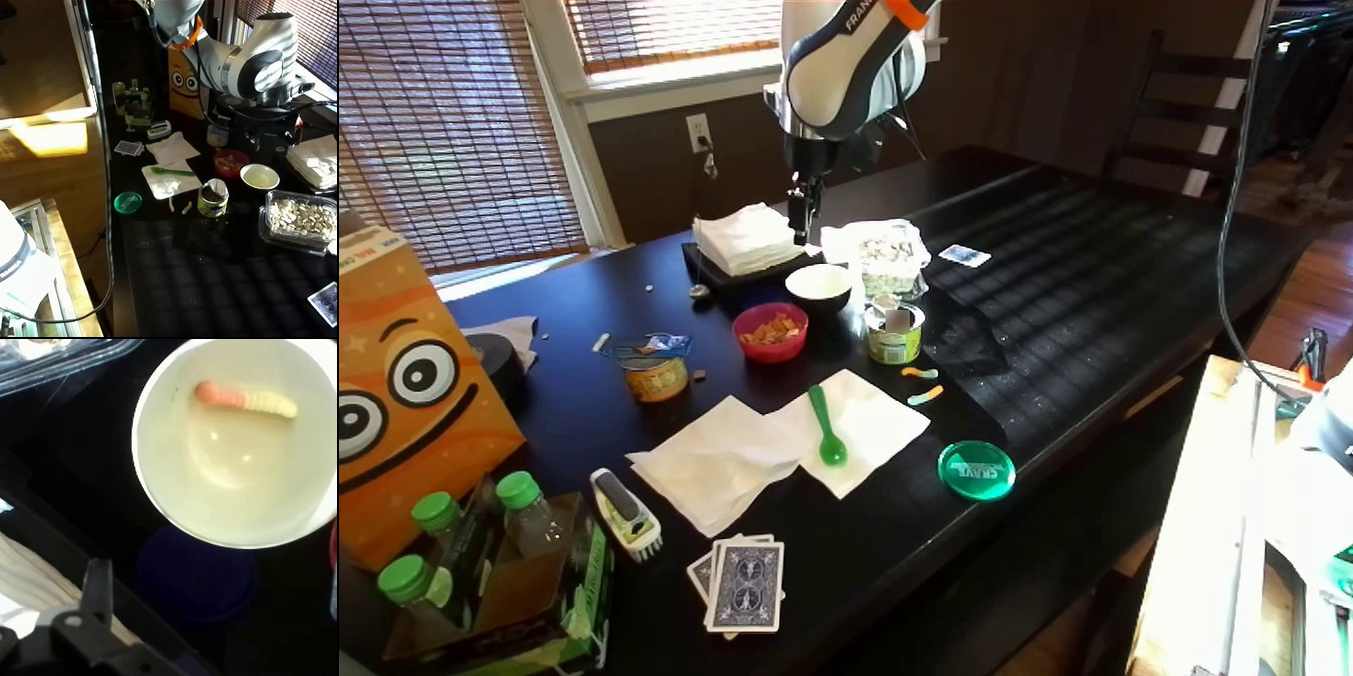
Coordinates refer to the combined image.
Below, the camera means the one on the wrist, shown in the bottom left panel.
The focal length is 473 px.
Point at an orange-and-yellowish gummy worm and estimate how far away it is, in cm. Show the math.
Location: (246, 400)
Edges: (194, 391), (297, 408)
Size in the image = sqrt((297 - 194)^2 + (408 - 391)^2) = 104 px
Real size: about 5.7 cm
Depth = focal length * real size / size in the image = 473 * 5.7 / 104 = 25.9 cm
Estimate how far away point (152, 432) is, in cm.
24.2
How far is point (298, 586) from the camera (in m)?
0.34
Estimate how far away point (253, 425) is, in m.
0.27
